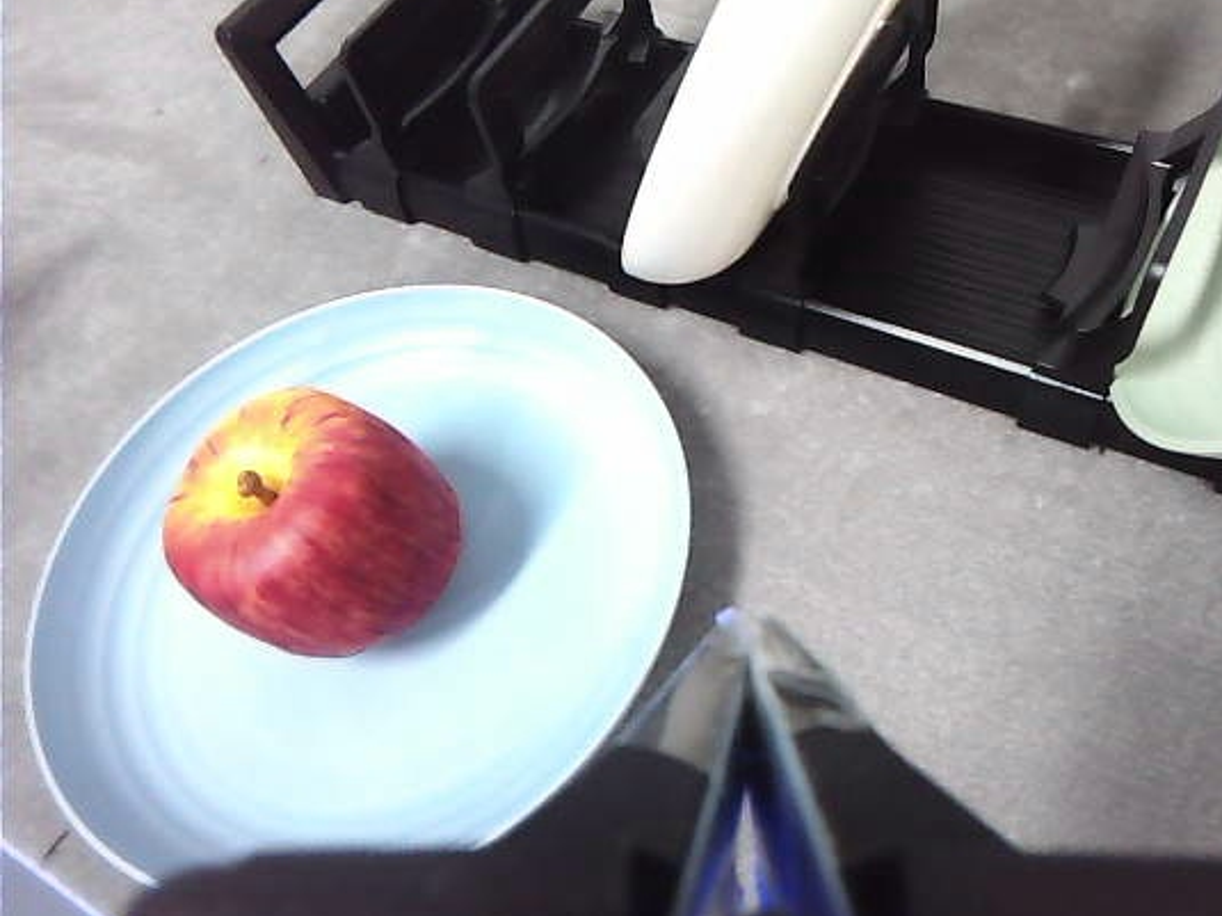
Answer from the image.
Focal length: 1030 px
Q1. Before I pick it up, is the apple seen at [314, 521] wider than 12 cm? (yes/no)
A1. No.

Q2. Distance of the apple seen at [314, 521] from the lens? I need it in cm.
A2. 26.1 cm.

